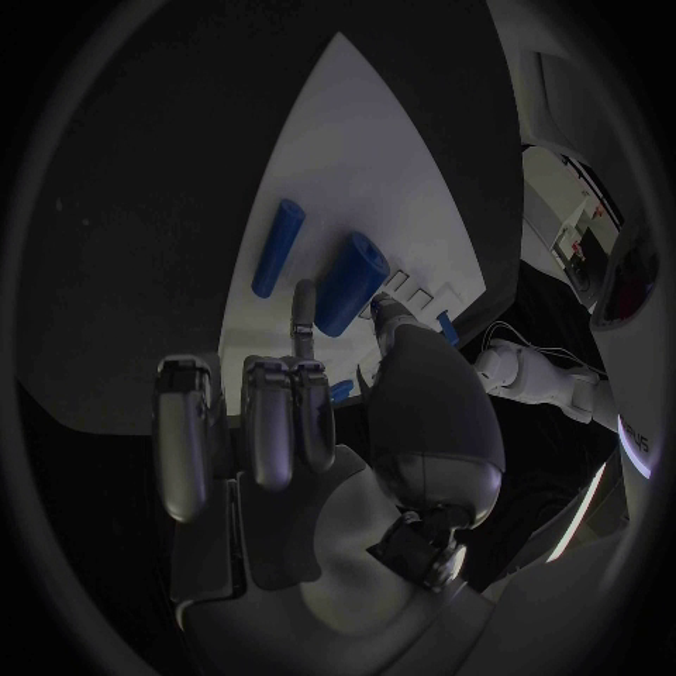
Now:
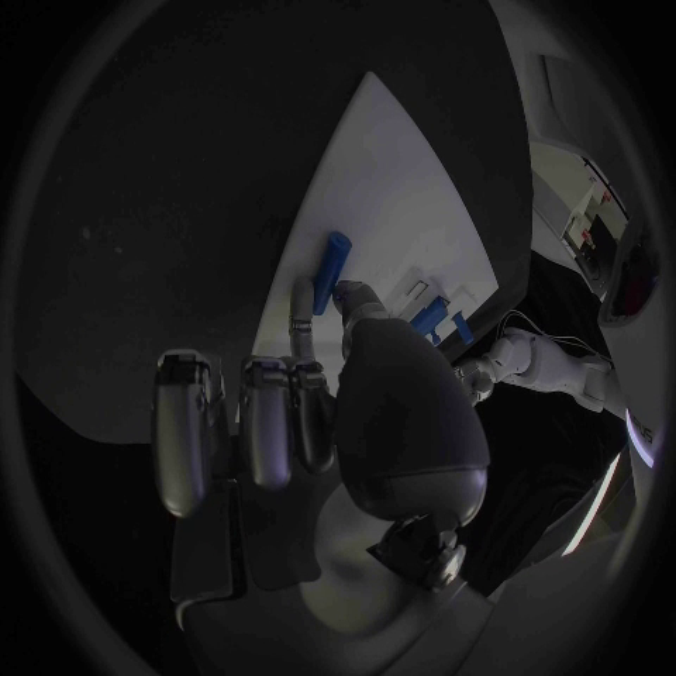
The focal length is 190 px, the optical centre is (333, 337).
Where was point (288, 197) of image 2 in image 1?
[250, 167]
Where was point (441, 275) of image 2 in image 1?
[425, 269]
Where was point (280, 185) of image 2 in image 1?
[243, 154]
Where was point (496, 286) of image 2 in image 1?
[483, 288]
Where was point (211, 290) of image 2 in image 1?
[174, 268]
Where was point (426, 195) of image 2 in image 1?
[405, 174]
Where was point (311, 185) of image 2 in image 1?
[275, 154]
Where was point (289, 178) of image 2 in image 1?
[251, 146]
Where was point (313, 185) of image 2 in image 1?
[277, 153]
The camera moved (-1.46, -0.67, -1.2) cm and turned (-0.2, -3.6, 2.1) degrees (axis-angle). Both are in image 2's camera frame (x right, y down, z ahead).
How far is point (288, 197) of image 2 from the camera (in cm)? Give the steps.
Same point in image 1: (250, 167)
Lens distortion: too large to triangulate
Depth by eye ≈ 8.9 cm
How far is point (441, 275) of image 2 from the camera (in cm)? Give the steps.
Same point in image 1: (425, 269)
Lens distortion: too large to triangulate
Depth by eye ≈ 18.1 cm
